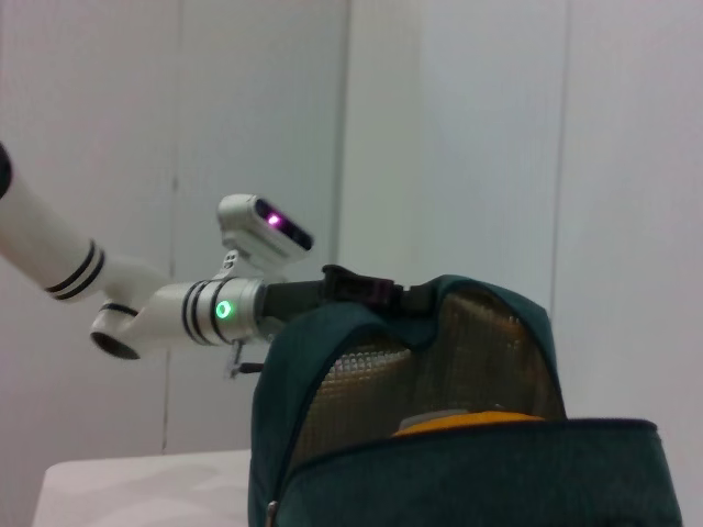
1. Camera distance of the bag at (x=461, y=478)? Tell me briefly.
1.0 ft, roughly.
2. Could you check which is nearer to the camera, point (x=642, y=120) or point (x=334, y=235)? Tell me briefly.
Point (x=642, y=120), it seems.
3. how far apart point (x=218, y=417) and the bag at (x=461, y=478)
Answer in a sentence.
It's about 3.8 ft.
4. depth from camera for point (x=164, y=259)
Answer in a sentence.
It's 4.4 ft away.
5. What depth would a depth sensor at the camera report for point (x=374, y=255)? Answer in a sentence.
The camera is 4.0 ft from point (x=374, y=255).
6. depth of point (x=218, y=417)
Tell me briefly.
Roughly 4.5 ft from the viewpoint.
7. Point (x=51, y=416) is how far from the camera? Tell me briefly.
Close to 4.3 ft.
